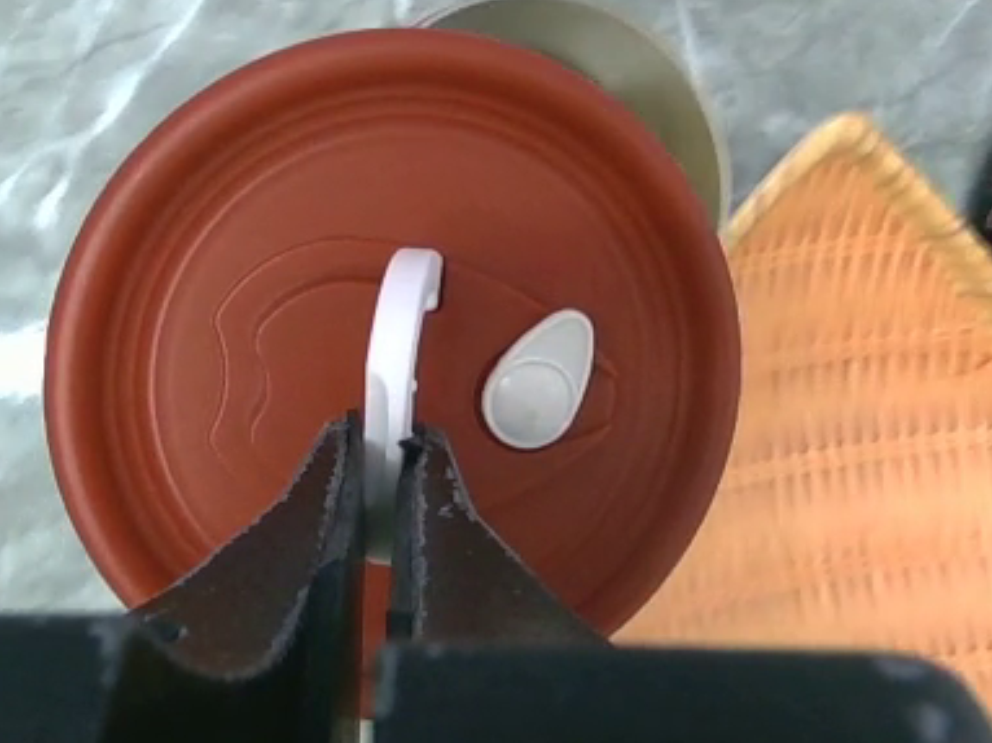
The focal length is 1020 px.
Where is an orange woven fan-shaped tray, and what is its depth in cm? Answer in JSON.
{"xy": [931, 498], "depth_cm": 36.1}
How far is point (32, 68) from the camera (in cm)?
34.1
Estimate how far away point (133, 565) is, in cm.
15.5
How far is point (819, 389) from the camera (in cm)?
35.5
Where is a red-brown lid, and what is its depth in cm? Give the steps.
Location: (226, 260)
Edge pixels: (55, 302), (735, 343)
Size in the image = √((735 - 55)² + (343 - 302)²) = 681 px
True size ≈ 10.6 cm
Distance = focal length × true size / size in the image = 1020 × 10.6 / 681 = 15.9 cm
